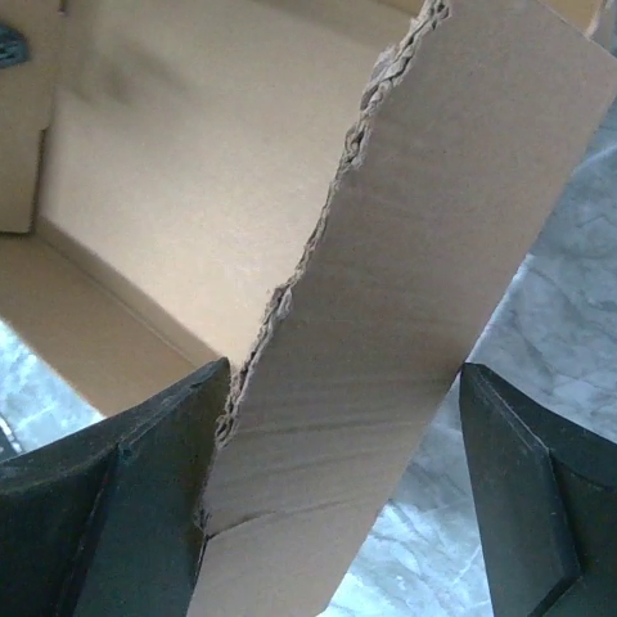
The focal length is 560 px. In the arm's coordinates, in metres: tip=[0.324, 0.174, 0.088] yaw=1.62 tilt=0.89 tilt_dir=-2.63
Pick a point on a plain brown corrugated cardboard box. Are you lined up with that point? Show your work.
Plain brown corrugated cardboard box: at (158, 273)
Where the gripper would land if lowered vertically: (451, 336)
Offset right in the image ≈ -0.144 m
Offset up in the image ≈ 0.023 m
Image right, in the arm's axes = (cos(yaw), sin(yaw)) = (cos(1.62), sin(1.62)) = (-0.049, 0.999)
Image up, in the arm's axes = (-sin(yaw), cos(yaw)) = (-0.999, -0.049)
Move = offset right · image right + offset up · image up = -0.144 · (-0.049, 0.999) + 0.023 · (-0.999, -0.049) = (-0.016, -0.145) m
Goal = tip + move = (0.324, 0.174) + (-0.016, -0.145) = (0.308, 0.029) m
Distance to move = √((-0.016)² + (-0.145)²) = 0.146 m
Lined up (within 0.02 m)? 0.146 ≥ 0.02, so no
